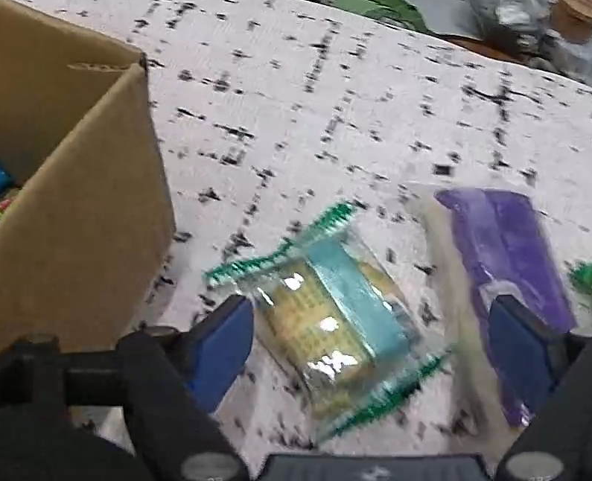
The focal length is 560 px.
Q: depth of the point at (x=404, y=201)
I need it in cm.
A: 24 cm
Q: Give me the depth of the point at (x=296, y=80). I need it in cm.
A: 27 cm
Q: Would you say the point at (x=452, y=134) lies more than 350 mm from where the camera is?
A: no
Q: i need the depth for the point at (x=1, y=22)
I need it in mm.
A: 148 mm
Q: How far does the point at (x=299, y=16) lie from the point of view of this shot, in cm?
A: 29 cm
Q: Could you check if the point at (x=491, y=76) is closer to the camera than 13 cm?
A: no
